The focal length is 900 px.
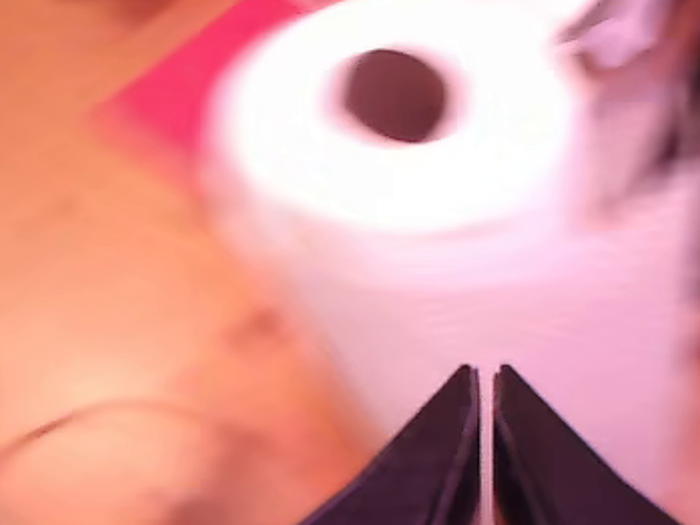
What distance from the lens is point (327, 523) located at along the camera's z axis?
89mm

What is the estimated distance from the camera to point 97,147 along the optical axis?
1.898ft

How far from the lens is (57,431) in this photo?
46.2 centimetres

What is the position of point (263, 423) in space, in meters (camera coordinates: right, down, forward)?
(-0.039, 0.074, 0.436)

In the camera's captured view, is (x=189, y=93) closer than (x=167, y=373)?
No

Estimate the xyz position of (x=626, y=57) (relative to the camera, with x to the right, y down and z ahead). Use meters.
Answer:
(0.160, -0.120, 0.508)

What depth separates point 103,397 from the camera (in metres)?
0.466

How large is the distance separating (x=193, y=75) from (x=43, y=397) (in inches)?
9.01

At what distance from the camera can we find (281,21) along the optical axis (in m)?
0.610

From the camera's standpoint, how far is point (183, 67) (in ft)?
1.988

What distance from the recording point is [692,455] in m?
0.373

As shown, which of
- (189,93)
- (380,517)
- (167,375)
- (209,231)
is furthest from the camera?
(189,93)

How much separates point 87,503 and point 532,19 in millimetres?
321

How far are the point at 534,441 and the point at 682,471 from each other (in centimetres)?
29.9

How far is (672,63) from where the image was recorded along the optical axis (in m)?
0.497

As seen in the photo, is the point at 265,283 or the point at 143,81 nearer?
the point at 265,283

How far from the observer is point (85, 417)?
46.3 centimetres

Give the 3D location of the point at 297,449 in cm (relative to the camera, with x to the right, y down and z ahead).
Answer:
(-2.3, 8.4, 42.5)

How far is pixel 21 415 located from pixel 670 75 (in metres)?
0.383

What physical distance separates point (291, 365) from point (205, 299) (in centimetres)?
6.6

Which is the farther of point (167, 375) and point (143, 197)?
point (143, 197)

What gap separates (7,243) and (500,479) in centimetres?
48.1

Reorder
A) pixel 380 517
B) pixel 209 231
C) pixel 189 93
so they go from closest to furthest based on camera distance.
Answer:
pixel 380 517 < pixel 209 231 < pixel 189 93
